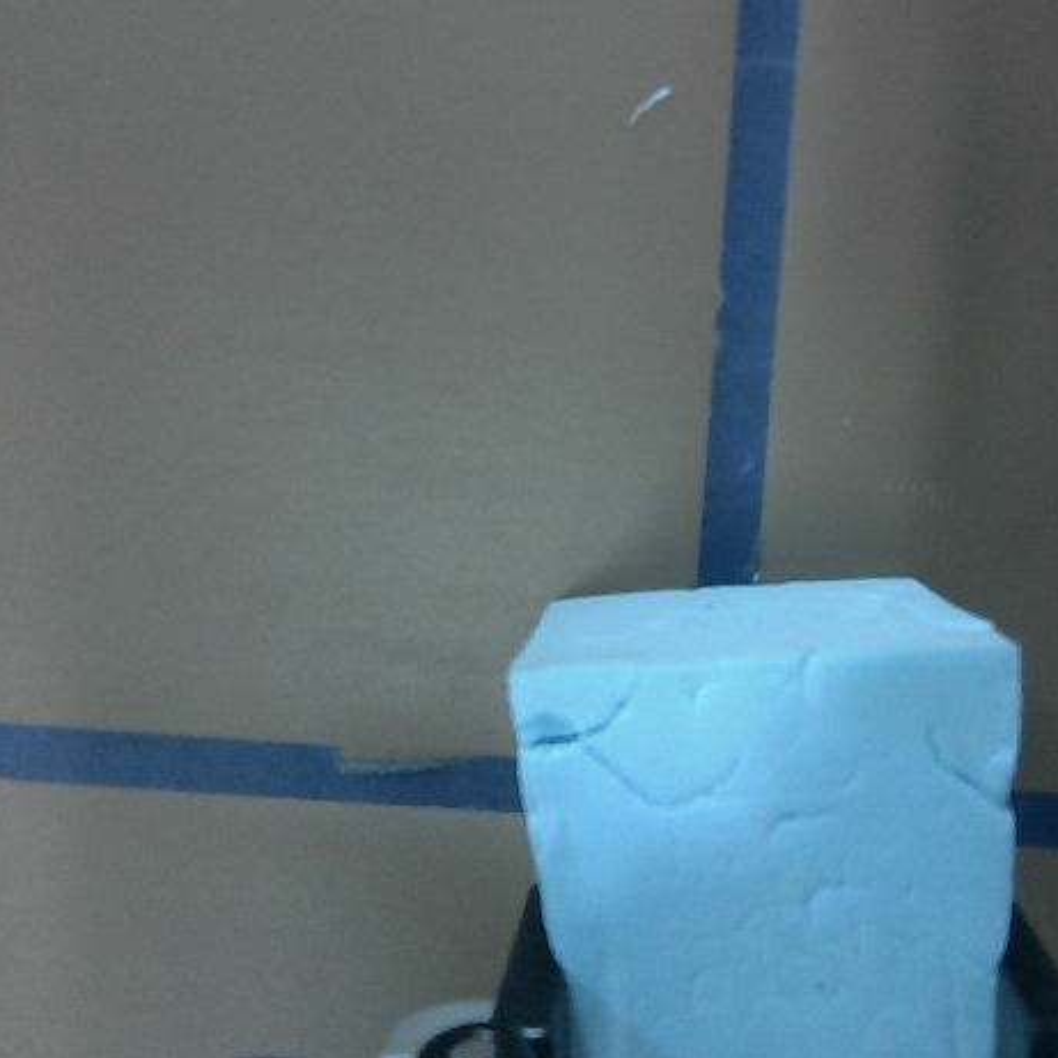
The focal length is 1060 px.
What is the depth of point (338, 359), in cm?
17.7
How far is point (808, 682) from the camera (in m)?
0.126
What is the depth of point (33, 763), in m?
0.183
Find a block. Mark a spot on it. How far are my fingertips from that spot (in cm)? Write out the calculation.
Where the fingertips would meet: at (763, 935), depth ≈ 16.0 cm
Block: at (769, 769), depth ≈ 12.8 cm
Forward = object depth - fingertip depth = 12.8 - 16.0 = -3.2 cm
Right of the fingertips ≈ -0.2 cm
Down from the fingertips ≈ -3.2 cm
Total distance = √(forward² + right² + down²) = √((-3.2)² + (-0.2)² + (-3.2)²) = 4.5 cm
